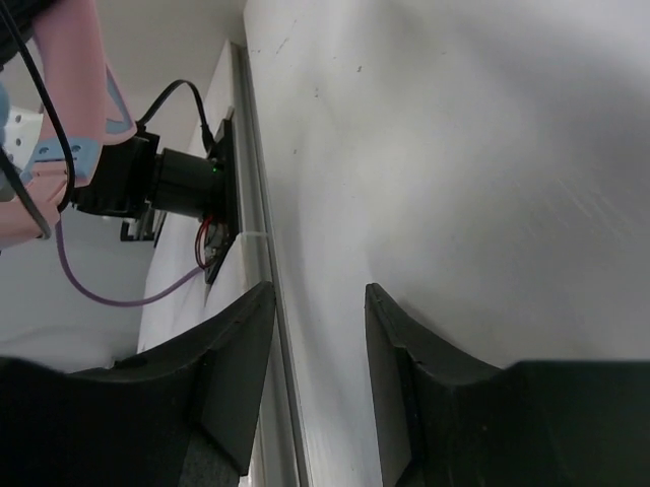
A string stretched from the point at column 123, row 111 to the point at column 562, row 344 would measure 23.4 centimetres.
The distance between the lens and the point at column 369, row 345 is 14.1 centimetres.
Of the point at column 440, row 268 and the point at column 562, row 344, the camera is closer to the point at column 562, row 344.
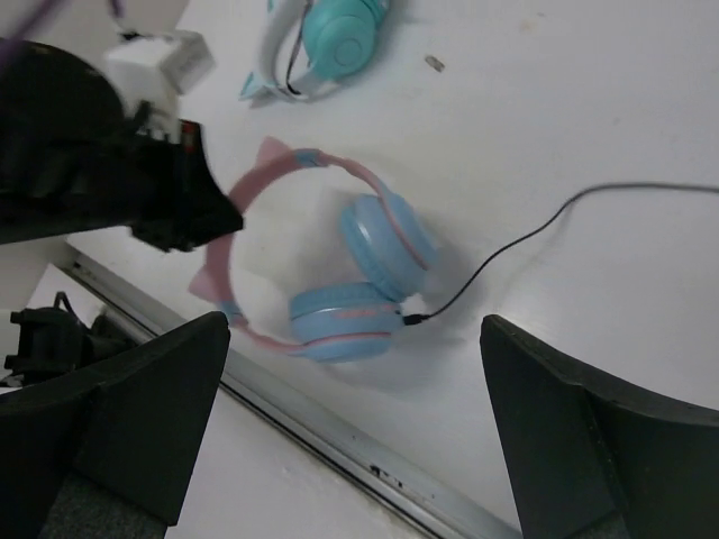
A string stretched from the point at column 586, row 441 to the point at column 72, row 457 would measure 8.8 centimetres.
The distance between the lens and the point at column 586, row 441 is 7.7 centimetres.
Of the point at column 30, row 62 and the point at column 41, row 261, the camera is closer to the point at column 30, row 62.
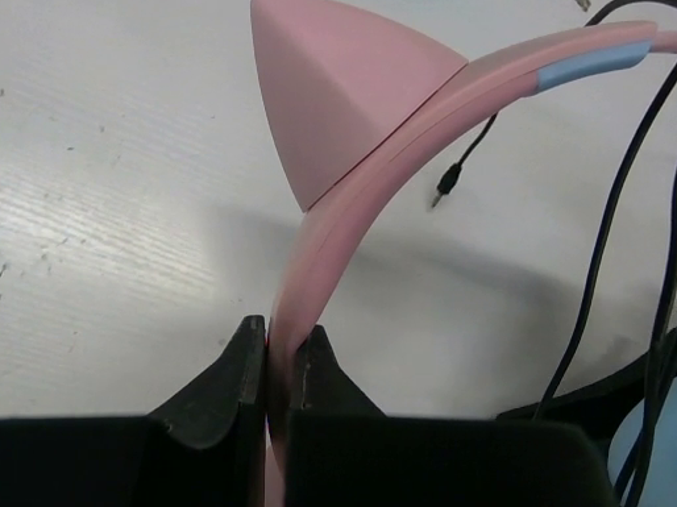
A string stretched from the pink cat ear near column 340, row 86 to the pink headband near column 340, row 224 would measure 2.9 centimetres.
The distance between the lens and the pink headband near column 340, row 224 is 11.2 centimetres.
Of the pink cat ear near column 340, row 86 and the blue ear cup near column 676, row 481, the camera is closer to the pink cat ear.
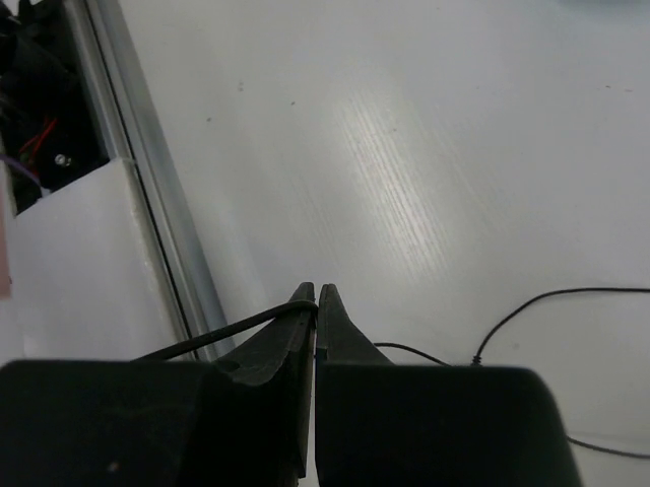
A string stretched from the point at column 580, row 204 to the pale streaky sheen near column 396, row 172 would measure 13.2 centimetres.
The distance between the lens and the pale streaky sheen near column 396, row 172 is 31.1 centimetres.
